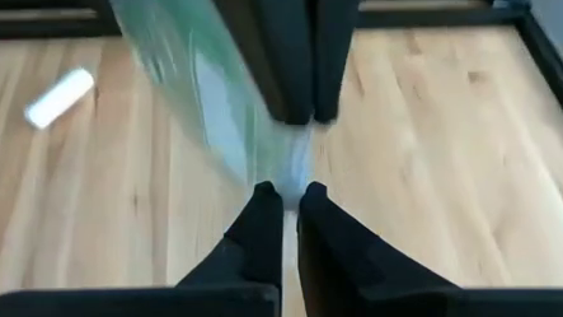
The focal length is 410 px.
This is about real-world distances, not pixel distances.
A straight line from point [348, 28] to point [483, 144] would be 43.6 centimetres long.
Point [472, 75] has a depth from the camera of 50.6 centimetres.
Between point [348, 28] and point [454, 35], the lens is nearest to point [348, 28].
As for point [156, 266] and point [482, 164], the farther away is point [482, 164].
Seen from the camera, point [510, 97] lies at a depth of 49.6 centimetres.
Looking through the camera, point [483, 144] is about 45.8 centimetres away.
